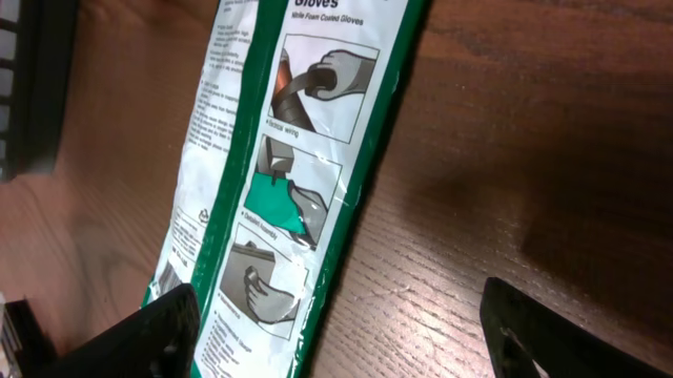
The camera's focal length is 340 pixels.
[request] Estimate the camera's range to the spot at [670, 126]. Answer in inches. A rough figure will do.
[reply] 4 inches.
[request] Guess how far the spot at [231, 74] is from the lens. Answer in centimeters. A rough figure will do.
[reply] 18 centimeters.
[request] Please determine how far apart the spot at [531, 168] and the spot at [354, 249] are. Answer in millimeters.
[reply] 76 millimeters.
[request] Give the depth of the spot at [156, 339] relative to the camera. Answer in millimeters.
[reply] 75 millimeters.
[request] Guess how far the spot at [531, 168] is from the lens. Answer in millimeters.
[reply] 111 millimeters.
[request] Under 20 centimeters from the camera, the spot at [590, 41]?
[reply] Yep.
